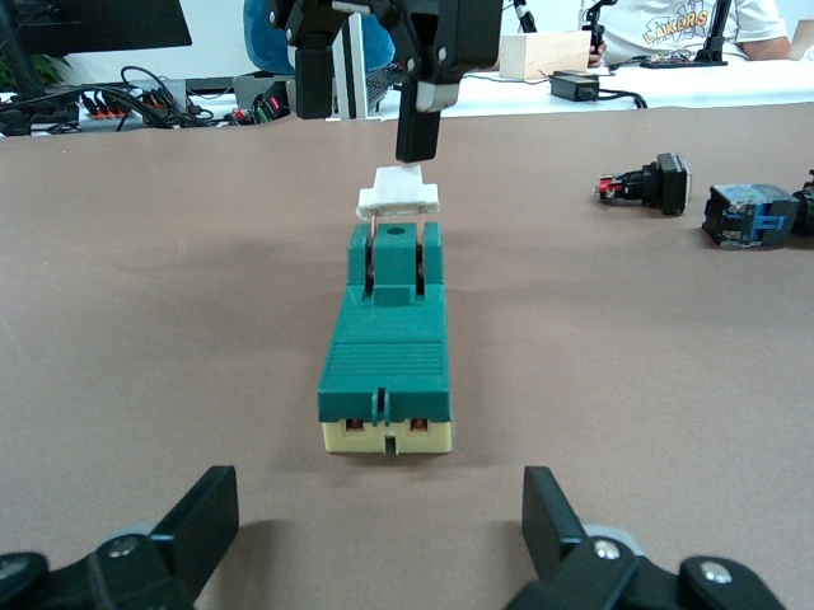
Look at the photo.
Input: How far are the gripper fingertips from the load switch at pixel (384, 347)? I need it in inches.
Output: 2.0 in
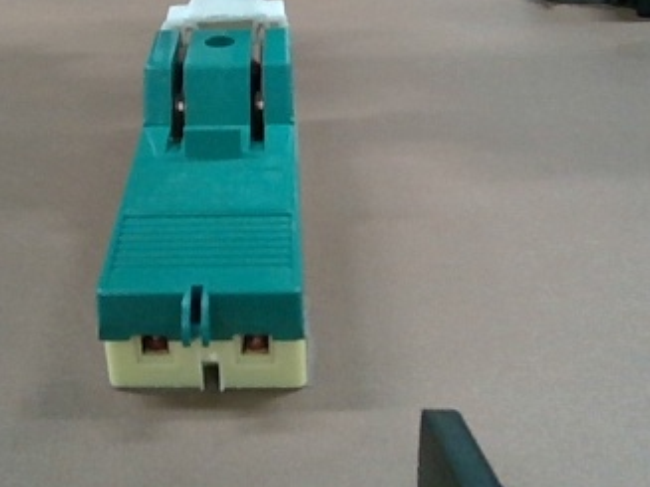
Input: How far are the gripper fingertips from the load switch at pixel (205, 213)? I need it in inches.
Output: 2.1 in
